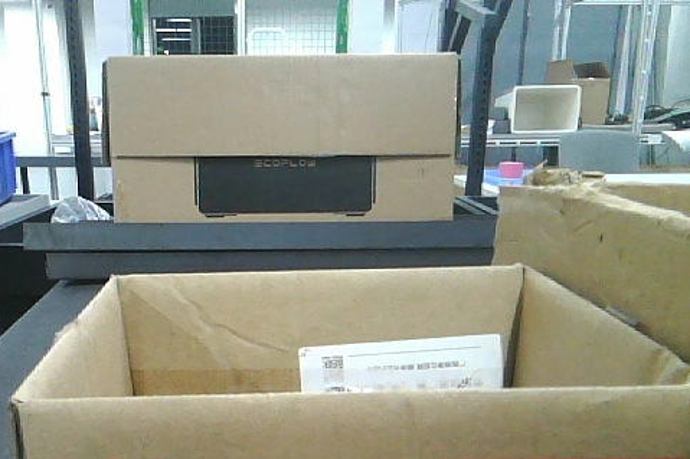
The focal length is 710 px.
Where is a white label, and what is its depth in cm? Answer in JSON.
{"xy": [402, 363], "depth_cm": 34.6}
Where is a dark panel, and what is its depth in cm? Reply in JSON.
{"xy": [285, 187], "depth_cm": 96.3}
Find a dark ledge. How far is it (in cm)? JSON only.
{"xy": [262, 245], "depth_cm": 95.0}
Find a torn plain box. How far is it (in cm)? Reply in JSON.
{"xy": [630, 259], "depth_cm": 28.6}
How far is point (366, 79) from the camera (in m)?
0.90
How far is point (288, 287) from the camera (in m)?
0.36
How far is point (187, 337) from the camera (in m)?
0.37
